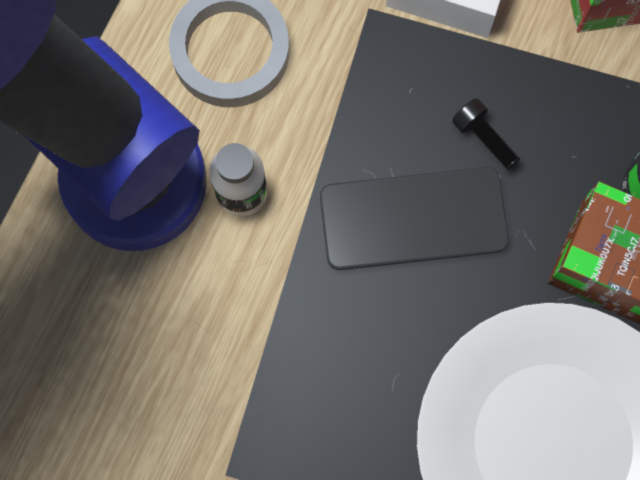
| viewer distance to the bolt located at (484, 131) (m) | 1.110 |
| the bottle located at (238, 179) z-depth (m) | 1.028 |
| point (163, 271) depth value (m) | 1.104 |
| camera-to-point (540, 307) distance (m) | 1.072 |
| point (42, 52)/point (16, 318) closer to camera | point (42, 52) |
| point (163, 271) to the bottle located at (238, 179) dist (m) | 0.127 |
